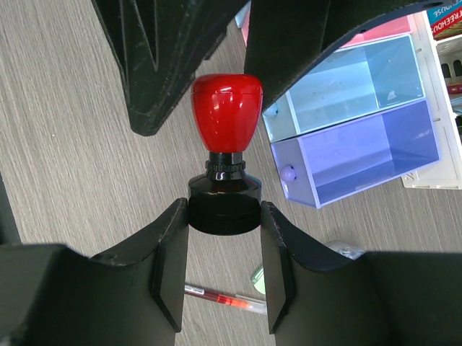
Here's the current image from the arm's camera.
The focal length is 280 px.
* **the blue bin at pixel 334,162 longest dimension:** 184 mm
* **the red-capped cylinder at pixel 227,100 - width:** 32 mm
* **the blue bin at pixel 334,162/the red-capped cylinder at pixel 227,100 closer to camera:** the red-capped cylinder
